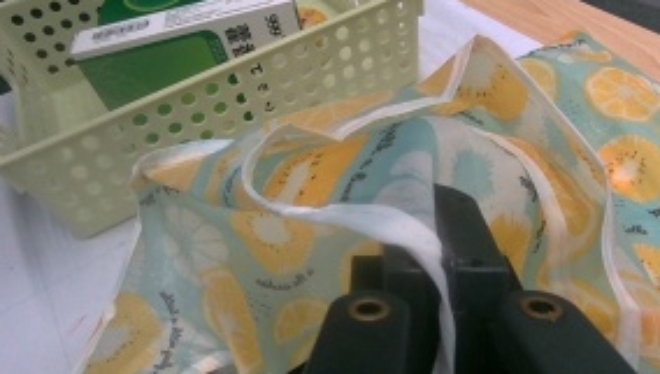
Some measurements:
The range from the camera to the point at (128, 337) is 235 millimetres.
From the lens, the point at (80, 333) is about 301 millimetres away.
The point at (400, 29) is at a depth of 349 millimetres.
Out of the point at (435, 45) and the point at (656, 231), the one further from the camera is the point at (435, 45).
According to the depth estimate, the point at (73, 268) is 335 millimetres from the camera.
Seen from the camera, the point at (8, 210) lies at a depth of 383 millimetres.
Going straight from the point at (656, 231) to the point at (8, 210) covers 426 millimetres.
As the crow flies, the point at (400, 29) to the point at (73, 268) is 266 millimetres.
